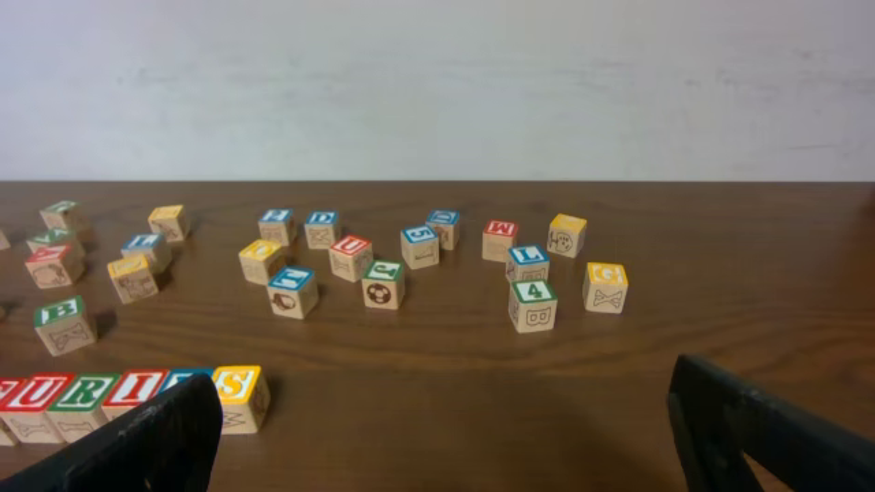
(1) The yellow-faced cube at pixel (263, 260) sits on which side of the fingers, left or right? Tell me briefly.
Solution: I'm going with left.
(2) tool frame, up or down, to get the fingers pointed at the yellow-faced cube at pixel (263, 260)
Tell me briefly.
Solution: It's down.
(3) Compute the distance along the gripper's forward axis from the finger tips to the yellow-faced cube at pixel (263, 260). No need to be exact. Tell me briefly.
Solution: About 29 cm.
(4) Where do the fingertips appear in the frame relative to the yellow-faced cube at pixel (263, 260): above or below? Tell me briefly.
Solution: In the frame, the fingertips are below the yellow-faced cube at pixel (263, 260).
